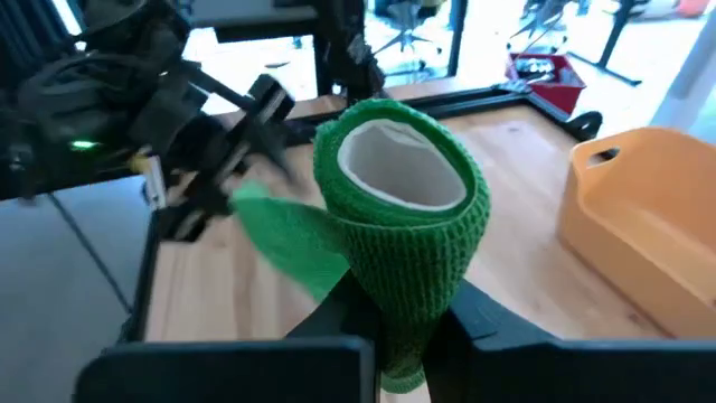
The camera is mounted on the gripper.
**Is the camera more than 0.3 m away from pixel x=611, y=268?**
yes

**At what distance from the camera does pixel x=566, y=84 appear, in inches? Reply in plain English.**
The range from the camera to pixel x=566, y=84 is 81 in.

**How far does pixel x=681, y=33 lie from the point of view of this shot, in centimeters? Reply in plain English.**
Pixel x=681, y=33 is at a depth of 316 cm.

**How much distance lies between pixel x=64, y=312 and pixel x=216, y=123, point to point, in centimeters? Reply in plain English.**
Between pixel x=64, y=312 and pixel x=216, y=123, the distance is 139 cm.

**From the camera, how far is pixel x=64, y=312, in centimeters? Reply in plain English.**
The distance from the camera to pixel x=64, y=312 is 125 cm.

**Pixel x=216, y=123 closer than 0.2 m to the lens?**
no

